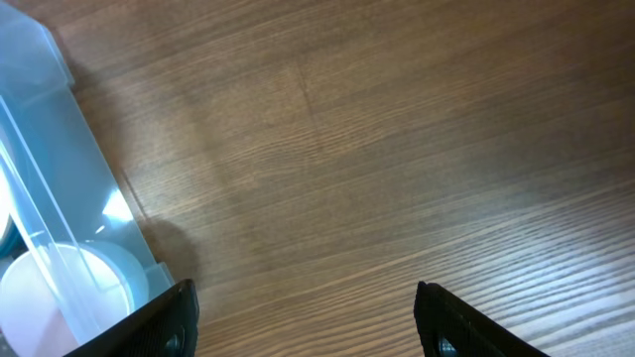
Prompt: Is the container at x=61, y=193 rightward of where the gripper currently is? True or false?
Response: false

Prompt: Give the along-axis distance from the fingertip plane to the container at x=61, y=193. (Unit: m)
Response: 0.149 metres

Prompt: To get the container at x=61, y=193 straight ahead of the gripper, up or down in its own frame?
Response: down

